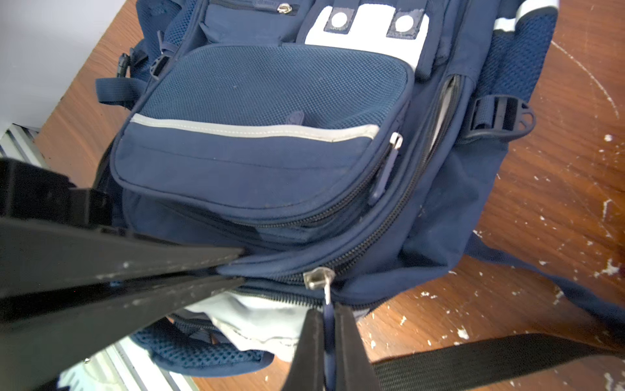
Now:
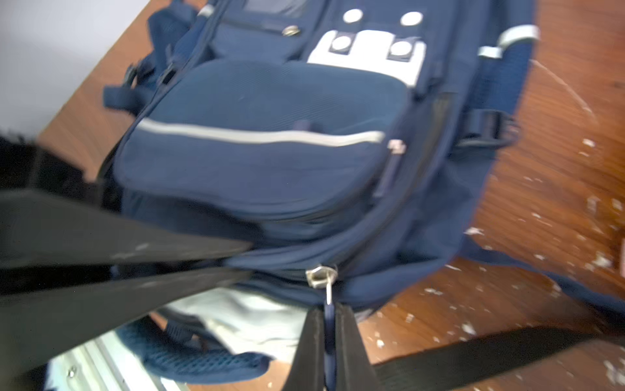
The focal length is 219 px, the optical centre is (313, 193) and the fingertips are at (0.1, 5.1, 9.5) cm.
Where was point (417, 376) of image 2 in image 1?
[409, 378]
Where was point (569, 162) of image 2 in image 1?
[584, 160]
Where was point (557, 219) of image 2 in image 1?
[566, 223]
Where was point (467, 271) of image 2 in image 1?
[465, 276]
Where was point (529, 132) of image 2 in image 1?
[542, 126]
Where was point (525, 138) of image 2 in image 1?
[538, 133]
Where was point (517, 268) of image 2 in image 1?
[517, 274]
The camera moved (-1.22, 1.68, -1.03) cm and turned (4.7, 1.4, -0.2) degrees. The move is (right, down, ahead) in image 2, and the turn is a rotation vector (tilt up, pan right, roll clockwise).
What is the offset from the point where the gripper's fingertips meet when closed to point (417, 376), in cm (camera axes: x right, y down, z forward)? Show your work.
In image 1: (409, 378)
Lens distortion: small
Corrected for the turn = (409, 378) rotated by (-4.7, -1.4, 0.2) degrees = (409, 409)
Parallax in y = 409 - 376 = 33 px
Pixels from centre = 409 - 193 = 216 px
Depth = (focal length * move down - pixels from centre * move ahead) / parallax = (219 * 1.68 - 216 * (-1.03)) / 33 = (367.92 - (-222.48)) / 33 = 590.4 / 33 = 17.9 cm
Right of the camera: about 8.5 cm
Down from the camera: about 14.0 cm
Offset = (right, down, depth) - fingertips = (8.5, 14.0, 17.9) - (0.1, 5.1, 9.5) = (8.4, 8.9, 8.4) cm
Between the fingers? no
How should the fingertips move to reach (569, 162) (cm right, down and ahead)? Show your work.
In image 1: (584, 160)
Lens distortion: small
Corrected for the turn = (584, 160) rotated by (-4.7, -1.4, 0.2) degrees = (569, 180)
Parallax in y = 180 - 162 = 18 px
Pixels from centre = 180 - 193 = -13 px
Depth = (focal length * move down - pixels from centre * move ahead) / parallax = (219 * 1.68 - (-13) * (-1.03)) / 18 = (367.92 - 13.39) / 18 = 354.53 / 18 = 19.7 cm
Right of the camera: about 23.1 cm
Down from the camera: about -2.6 cm
Offset = (right, down, depth) - fingertips = (23.1, -2.6, 19.7) - (0.1, 5.1, 9.5) = (23.0, -7.7, 10.2) cm
Between the fingers? no
